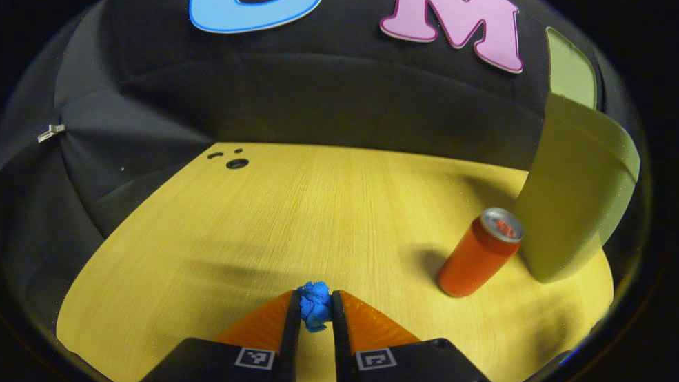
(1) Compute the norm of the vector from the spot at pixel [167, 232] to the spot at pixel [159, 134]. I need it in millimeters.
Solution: Close to 393 mm.
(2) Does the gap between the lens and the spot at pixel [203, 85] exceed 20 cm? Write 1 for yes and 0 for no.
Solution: 1
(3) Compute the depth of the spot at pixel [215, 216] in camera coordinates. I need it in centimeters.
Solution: Around 30.8 cm.
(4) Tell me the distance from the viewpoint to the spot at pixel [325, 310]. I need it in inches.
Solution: 4.8 in from the camera.
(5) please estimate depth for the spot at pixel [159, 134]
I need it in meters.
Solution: Depth: 0.444 m.
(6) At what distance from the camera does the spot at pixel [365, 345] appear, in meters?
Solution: The camera is 0.072 m from the spot at pixel [365, 345].
